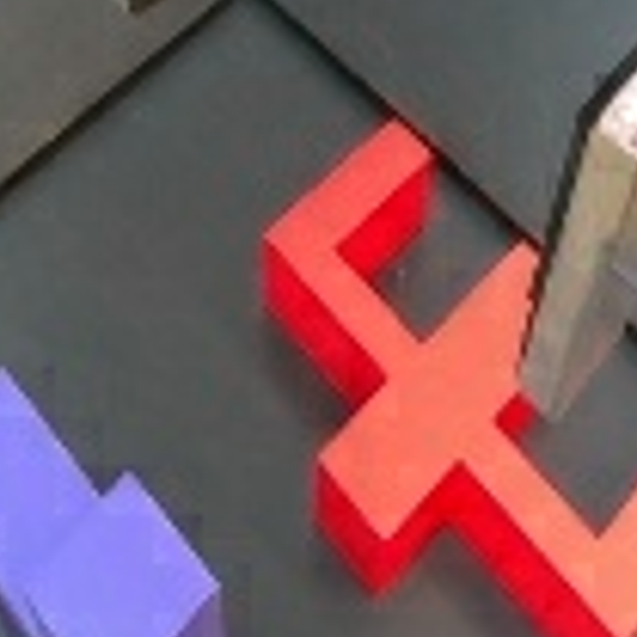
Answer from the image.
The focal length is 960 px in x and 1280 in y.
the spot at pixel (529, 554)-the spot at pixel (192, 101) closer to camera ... spot at pixel (529, 554)
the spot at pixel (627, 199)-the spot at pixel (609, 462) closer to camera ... spot at pixel (627, 199)
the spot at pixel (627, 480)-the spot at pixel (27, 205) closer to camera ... spot at pixel (627, 480)
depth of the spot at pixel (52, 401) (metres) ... 0.34
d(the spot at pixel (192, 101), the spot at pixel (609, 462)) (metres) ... 0.20
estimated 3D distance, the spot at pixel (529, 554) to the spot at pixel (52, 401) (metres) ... 0.17
